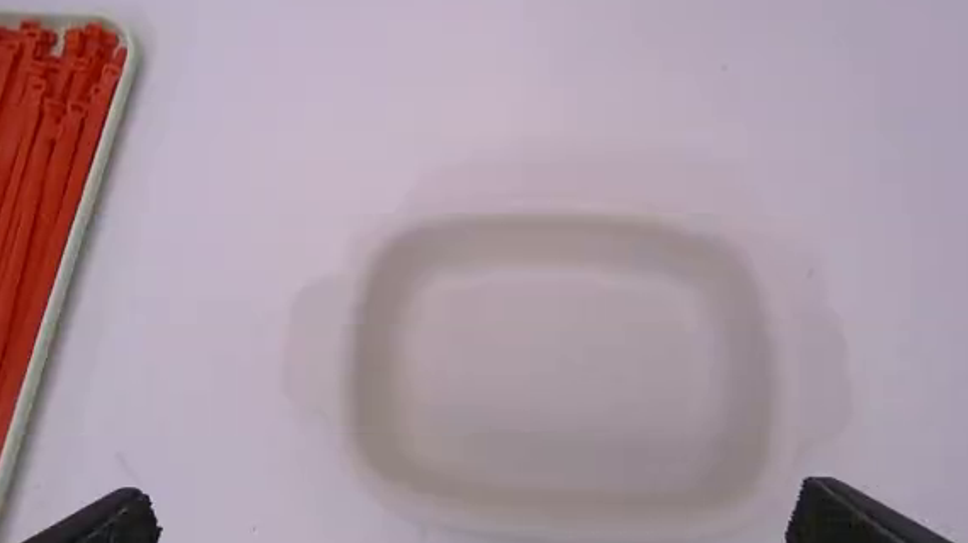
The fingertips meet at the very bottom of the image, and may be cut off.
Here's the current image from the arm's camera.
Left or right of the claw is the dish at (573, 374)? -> Right.
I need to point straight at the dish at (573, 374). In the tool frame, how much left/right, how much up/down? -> 4.8 centimetres right, 11.0 centimetres down.
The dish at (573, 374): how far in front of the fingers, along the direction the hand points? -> 20.1 centimetres.
